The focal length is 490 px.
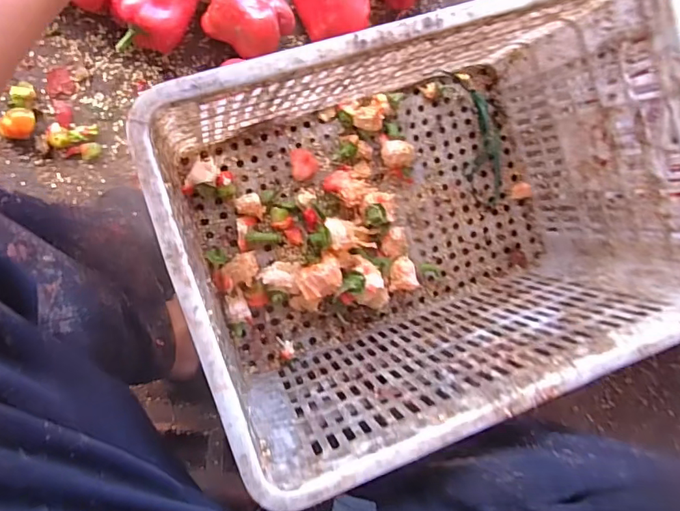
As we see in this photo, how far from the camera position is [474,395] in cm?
48.1

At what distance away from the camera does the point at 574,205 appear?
66.7 cm

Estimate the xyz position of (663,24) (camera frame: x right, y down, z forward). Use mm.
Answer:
(303, -220, 475)

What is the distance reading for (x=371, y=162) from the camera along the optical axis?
676 mm

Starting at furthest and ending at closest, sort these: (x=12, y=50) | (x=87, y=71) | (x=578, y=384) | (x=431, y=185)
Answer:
1. (x=431, y=185)
2. (x=87, y=71)
3. (x=578, y=384)
4. (x=12, y=50)

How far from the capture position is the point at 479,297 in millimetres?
716

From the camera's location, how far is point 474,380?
19.98 inches

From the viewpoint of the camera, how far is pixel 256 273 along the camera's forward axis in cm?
64.0

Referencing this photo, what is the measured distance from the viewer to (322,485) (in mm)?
425

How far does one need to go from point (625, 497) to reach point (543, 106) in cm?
43.8

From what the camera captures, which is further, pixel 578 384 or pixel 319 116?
pixel 319 116

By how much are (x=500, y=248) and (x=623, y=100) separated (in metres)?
0.249

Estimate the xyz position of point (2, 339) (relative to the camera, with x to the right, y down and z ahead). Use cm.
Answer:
(-19.8, 4.8, 27.7)

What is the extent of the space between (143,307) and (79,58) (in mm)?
341

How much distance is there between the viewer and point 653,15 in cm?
48.1

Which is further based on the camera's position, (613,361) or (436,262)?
(436,262)

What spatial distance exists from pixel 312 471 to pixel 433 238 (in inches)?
15.18

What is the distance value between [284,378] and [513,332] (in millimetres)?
280

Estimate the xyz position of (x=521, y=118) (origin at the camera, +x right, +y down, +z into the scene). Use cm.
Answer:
(23.9, -18.5, 66.5)

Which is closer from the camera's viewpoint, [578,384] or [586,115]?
[578,384]

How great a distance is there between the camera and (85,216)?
462 mm

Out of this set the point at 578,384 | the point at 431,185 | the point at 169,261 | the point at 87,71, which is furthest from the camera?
the point at 431,185

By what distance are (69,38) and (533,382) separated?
2.150 feet
